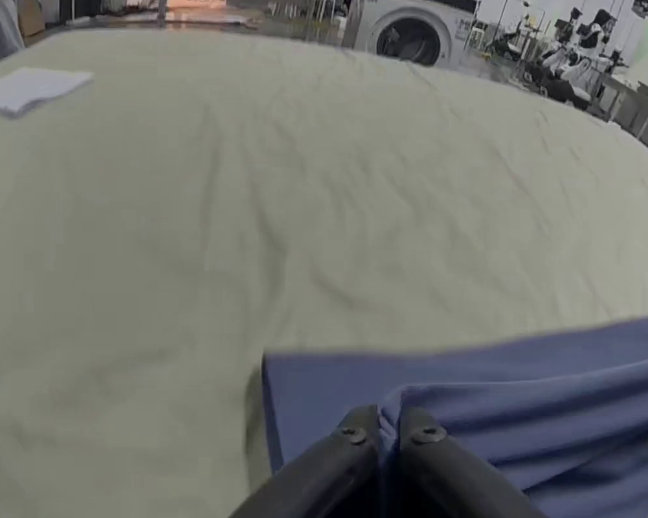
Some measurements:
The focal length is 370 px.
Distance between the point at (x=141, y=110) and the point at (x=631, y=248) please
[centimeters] about 63.7 cm
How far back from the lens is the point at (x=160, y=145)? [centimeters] about 33.4 cm
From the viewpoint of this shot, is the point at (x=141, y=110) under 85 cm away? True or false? true
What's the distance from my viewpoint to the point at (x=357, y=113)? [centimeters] about 48.1 cm
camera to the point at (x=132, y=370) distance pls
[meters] about 0.171 m
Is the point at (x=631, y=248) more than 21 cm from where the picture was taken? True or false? true
